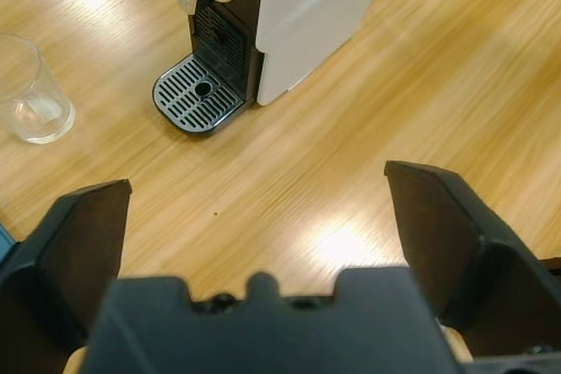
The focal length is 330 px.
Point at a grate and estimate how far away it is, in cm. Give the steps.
Location: (193, 98)
Endpoints: (166, 73), (221, 123)
Size in pixels = √((221 - 166)² + (123 - 73)²) = 74 px
Real size ≈ 8.3 cm
Distance = focal length · real size / size in pixels = 330 · 8.3 / 74 = 37.0 cm
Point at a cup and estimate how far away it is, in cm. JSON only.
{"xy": [2, 71], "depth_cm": 32.5}
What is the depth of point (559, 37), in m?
0.48
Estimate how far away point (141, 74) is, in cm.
39.2
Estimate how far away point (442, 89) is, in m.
0.43
